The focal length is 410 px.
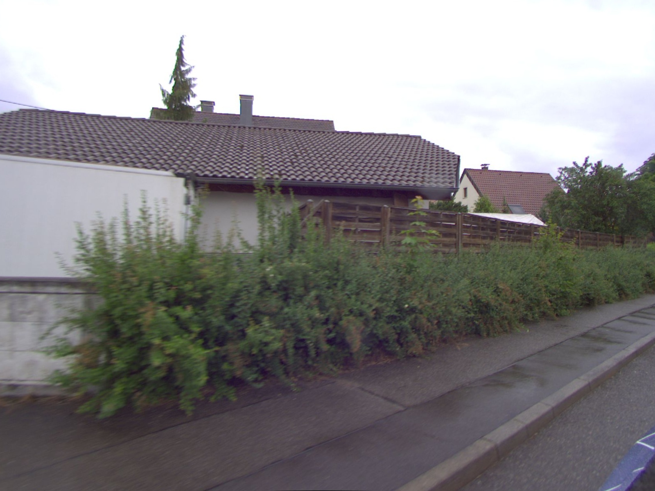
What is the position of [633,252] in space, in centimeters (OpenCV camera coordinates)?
(949, 21, 1272)

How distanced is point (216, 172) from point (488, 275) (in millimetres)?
4724

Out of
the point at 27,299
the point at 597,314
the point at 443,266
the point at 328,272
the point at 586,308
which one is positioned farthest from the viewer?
the point at 586,308

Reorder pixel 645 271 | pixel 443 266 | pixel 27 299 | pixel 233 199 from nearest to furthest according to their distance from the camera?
pixel 27 299
pixel 443 266
pixel 233 199
pixel 645 271

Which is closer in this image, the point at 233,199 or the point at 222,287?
the point at 222,287

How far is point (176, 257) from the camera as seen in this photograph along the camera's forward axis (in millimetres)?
3624

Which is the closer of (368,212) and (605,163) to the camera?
(368,212)

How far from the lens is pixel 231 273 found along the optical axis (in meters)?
4.40

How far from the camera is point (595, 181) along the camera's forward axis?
16522mm

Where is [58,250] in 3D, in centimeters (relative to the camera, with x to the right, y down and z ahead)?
(-308, 6, 463)

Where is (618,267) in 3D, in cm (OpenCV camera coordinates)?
(769, 56, 1082)

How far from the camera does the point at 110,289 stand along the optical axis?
3271mm

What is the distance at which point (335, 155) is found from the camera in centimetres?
910

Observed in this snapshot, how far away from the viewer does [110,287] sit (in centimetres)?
322

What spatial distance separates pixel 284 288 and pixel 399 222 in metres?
2.80

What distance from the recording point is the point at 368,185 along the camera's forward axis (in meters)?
7.33

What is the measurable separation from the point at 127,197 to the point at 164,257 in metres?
1.58

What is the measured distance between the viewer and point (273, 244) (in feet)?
14.4

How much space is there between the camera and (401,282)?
5102 millimetres

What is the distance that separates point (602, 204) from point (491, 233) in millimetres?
11458

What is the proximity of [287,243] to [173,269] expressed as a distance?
1.60m

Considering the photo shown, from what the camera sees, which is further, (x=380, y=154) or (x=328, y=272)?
(x=380, y=154)

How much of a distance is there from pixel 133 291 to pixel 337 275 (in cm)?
226
